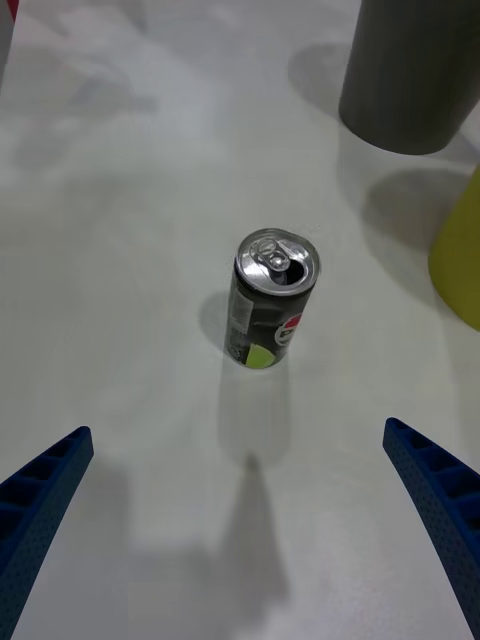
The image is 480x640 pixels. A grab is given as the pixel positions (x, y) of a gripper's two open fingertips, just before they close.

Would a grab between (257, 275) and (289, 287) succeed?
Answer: No

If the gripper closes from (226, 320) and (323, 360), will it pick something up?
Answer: No

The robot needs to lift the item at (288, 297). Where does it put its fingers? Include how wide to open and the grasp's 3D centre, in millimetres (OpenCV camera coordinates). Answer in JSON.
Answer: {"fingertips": [[216, 274], [323, 305]], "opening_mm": 73, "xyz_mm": [22, -22, 257]}

